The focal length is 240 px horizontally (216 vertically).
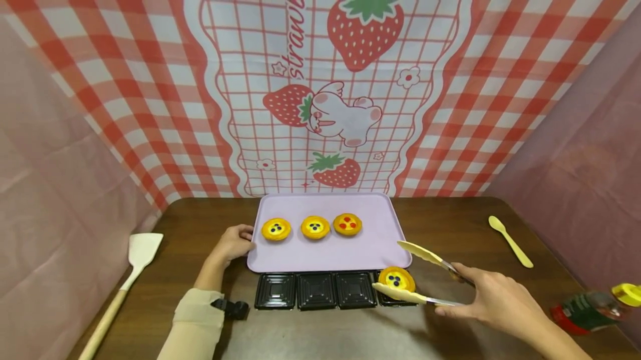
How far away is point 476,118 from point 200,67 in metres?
0.59

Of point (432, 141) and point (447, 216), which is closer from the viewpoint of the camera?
point (432, 141)

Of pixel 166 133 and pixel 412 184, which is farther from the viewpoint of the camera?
pixel 412 184

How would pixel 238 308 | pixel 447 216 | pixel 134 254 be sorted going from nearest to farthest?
pixel 238 308
pixel 134 254
pixel 447 216

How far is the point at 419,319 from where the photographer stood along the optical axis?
470 millimetres

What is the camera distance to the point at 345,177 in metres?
0.67

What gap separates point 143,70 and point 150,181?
0.29 metres

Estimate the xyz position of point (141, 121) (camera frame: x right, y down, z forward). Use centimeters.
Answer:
(-38.0, -13.7, 51.4)

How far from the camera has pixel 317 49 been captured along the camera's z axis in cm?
41.0

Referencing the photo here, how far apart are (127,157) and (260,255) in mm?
372

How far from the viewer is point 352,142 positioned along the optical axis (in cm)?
57.4

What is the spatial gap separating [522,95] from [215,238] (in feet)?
2.62

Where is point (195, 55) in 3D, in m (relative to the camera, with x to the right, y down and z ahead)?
(-0.212, -0.236, 0.413)

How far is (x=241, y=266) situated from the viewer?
54.4 cm

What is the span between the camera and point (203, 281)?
43.1cm

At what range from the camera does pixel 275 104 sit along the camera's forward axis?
500 millimetres

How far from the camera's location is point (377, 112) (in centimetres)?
52.2

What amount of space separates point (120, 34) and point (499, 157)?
2.811 feet

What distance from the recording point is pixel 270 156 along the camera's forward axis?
603 mm

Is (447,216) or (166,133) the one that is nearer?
(166,133)

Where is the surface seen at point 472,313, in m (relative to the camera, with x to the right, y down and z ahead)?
(0.230, 0.224, 0.365)

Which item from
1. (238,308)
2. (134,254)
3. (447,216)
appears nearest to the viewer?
(238,308)

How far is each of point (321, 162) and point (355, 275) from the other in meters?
0.31
